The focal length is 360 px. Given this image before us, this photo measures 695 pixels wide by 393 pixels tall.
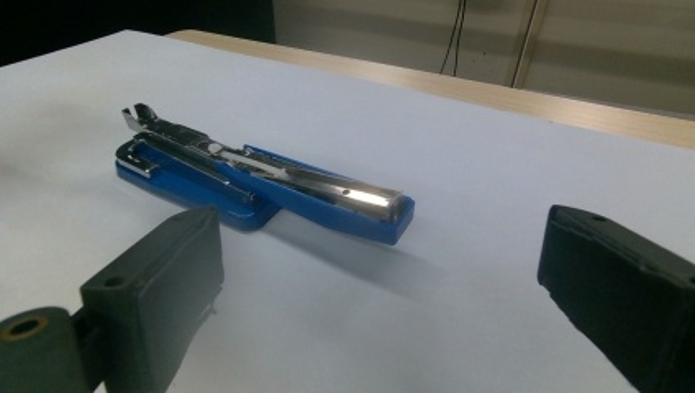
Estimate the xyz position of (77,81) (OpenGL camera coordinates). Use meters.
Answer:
(-0.297, 0.127, -0.390)

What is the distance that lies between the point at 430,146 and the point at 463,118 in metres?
0.06

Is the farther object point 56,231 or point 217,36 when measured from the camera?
point 217,36

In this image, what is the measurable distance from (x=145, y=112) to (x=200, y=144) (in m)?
0.06

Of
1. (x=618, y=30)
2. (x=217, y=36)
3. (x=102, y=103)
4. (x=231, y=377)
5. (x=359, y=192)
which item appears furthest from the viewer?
(x=618, y=30)

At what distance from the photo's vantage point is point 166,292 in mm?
67

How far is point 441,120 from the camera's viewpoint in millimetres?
297

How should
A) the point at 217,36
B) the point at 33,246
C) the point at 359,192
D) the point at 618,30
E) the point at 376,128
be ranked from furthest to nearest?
the point at 618,30 → the point at 217,36 → the point at 376,128 → the point at 33,246 → the point at 359,192

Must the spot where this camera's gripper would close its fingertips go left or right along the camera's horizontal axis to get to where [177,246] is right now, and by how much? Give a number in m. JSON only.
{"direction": "left", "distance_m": 0.043}

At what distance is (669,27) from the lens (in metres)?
1.03

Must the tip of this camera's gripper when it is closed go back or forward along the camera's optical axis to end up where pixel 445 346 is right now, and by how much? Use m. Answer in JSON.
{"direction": "forward", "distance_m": 0.038}

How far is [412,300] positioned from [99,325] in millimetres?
133

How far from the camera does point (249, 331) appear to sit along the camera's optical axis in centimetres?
15.9

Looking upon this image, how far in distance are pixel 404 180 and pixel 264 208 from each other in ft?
0.30

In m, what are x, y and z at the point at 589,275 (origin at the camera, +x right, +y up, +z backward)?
(0.051, -0.017, -0.074)

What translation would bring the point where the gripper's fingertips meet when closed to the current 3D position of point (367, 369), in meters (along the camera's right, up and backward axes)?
(0.000, -0.064, -0.032)

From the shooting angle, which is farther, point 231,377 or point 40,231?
point 40,231

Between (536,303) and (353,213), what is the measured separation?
0.311 feet

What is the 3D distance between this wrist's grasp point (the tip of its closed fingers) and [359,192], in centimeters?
5.8

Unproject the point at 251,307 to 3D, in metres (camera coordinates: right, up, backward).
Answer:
(-0.045, -0.053, -0.168)

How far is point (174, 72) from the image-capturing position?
0.40 m

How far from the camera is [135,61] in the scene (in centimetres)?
43.2

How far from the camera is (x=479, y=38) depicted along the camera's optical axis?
127.5cm

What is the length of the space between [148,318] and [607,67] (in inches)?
58.18

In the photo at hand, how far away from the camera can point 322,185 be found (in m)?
0.18

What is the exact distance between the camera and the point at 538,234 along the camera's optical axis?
0.20 metres

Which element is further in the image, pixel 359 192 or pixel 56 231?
pixel 56 231
